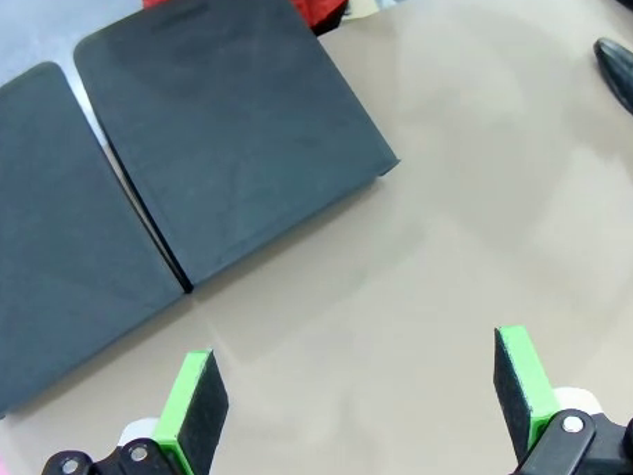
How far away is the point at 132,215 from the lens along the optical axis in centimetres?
39.1

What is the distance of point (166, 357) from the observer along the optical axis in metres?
0.427

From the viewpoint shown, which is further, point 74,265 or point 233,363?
point 233,363

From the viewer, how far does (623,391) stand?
434 mm

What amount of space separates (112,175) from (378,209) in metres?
0.253

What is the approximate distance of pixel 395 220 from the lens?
1.614 feet

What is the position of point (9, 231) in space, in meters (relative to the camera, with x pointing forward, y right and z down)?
(0.368, -0.258, -0.001)

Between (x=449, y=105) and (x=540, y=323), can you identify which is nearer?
(x=540, y=323)

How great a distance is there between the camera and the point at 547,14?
24.88 inches

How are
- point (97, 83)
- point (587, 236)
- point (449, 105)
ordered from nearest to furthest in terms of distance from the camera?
point (97, 83) → point (587, 236) → point (449, 105)

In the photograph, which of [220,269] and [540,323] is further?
[540,323]

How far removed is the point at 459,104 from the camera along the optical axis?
553 mm

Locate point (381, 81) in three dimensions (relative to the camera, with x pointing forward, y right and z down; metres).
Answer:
(0.558, 0.074, -0.180)

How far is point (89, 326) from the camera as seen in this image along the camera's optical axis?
37.0 cm

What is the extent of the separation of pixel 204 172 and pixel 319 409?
8.81 inches

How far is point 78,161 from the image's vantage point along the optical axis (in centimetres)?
38.8

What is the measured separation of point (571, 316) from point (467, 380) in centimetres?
13.3

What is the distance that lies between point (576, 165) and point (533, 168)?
2.43 inches

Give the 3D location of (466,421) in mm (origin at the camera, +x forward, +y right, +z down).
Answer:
(421, 132, 168)

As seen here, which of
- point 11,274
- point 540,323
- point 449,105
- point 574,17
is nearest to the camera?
point 11,274

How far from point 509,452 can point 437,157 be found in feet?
1.017

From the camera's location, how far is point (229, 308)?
449 millimetres

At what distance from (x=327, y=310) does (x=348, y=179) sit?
12.0cm
